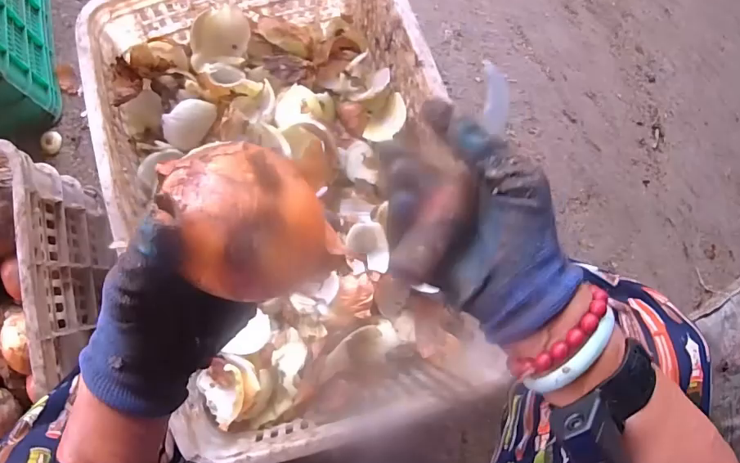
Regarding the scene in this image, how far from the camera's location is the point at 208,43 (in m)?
0.570

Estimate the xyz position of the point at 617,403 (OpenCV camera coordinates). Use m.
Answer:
(0.153, 0.103, 0.266)

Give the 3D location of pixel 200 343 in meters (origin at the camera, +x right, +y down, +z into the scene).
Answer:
(-0.096, 0.065, 0.273)

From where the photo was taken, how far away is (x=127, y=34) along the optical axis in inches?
20.64

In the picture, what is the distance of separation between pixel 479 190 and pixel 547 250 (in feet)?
0.202

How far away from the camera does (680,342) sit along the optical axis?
1.077 ft

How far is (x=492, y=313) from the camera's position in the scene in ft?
0.946

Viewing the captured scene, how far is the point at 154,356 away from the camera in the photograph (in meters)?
0.246

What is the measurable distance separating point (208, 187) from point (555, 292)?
19.6 centimetres

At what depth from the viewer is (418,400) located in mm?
479

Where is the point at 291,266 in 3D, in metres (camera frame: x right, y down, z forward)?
(-0.038, 0.017, 0.243)

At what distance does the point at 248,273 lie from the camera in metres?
0.226

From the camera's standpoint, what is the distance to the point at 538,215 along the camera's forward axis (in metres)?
0.275

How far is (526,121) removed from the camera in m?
0.820
